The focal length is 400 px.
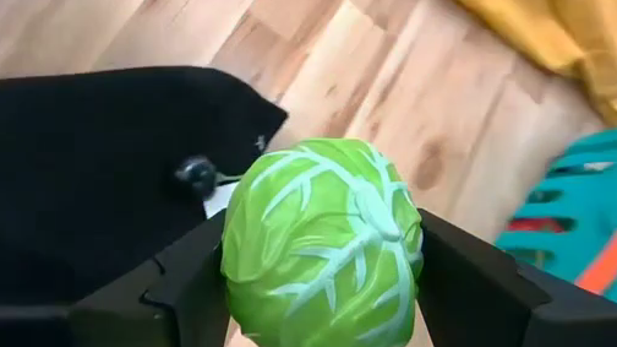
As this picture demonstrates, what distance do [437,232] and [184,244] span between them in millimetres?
55

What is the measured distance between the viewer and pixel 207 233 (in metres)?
0.09

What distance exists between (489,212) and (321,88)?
15.4cm

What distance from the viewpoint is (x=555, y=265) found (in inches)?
8.55

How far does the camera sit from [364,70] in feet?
0.82

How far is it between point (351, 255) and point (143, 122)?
147 mm

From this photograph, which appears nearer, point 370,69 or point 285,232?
point 285,232

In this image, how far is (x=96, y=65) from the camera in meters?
0.19

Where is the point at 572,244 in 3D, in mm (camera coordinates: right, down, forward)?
(141, 38, 218)

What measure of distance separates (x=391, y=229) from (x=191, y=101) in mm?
147

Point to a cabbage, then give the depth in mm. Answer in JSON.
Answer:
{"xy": [321, 258], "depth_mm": 71}

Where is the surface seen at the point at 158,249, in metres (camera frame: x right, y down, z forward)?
(-0.073, 0.037, 0.192)

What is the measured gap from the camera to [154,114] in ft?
0.61

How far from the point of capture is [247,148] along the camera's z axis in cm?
20.8

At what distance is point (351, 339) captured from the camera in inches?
2.89

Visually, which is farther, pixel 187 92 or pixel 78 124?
pixel 187 92

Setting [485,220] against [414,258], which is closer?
[414,258]

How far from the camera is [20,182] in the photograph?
0.16 metres
